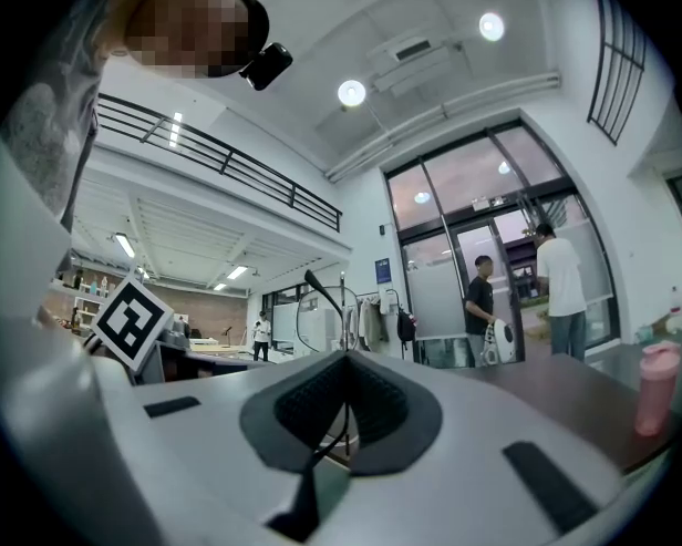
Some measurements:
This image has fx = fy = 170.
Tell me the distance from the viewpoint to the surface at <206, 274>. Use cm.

455.9cm from the camera.

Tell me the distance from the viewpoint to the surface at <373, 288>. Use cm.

301.1cm from the camera.

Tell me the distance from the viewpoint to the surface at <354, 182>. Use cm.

388.1cm from the camera.

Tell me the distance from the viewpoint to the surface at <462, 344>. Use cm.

209.1cm from the camera.

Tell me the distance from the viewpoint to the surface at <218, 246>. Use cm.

303.5cm from the camera.

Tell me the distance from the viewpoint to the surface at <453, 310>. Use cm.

228.4cm from the camera.

